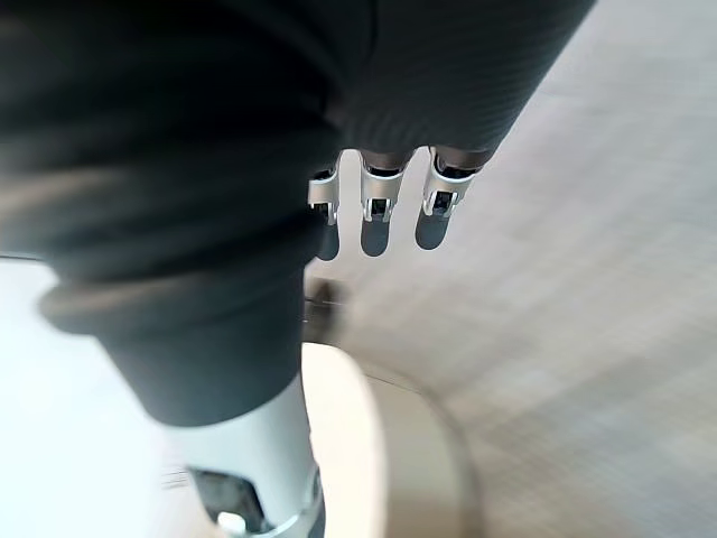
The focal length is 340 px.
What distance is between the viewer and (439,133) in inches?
3.06

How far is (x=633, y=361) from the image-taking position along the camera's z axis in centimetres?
47.1

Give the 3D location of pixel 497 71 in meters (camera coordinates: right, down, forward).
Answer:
(0.028, -0.041, 0.065)

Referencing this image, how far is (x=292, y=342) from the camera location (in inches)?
2.79

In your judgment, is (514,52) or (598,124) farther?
(598,124)

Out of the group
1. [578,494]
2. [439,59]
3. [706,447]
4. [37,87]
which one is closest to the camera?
[37,87]

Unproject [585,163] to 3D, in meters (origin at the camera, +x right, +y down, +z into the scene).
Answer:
(0.414, -0.214, 0.596)

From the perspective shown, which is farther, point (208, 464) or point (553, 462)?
point (553, 462)

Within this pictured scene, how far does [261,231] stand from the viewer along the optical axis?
57 mm

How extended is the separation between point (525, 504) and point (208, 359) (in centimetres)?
64.2

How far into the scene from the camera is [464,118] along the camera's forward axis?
0.244 feet

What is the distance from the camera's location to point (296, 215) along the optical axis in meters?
0.061

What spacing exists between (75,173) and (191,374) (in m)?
0.037

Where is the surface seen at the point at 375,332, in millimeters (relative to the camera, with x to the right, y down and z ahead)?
(67, 130, 903)

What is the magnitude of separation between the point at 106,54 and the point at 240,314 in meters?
0.040

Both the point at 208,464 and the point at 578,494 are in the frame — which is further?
the point at 578,494

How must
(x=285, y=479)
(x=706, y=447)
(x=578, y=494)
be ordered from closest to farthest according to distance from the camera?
(x=285, y=479), (x=706, y=447), (x=578, y=494)

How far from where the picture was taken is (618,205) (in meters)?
0.539

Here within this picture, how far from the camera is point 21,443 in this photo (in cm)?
79.1

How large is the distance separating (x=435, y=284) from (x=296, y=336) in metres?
0.744

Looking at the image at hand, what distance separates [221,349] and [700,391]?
1.909 feet

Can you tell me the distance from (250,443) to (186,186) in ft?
0.176

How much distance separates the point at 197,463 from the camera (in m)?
0.072
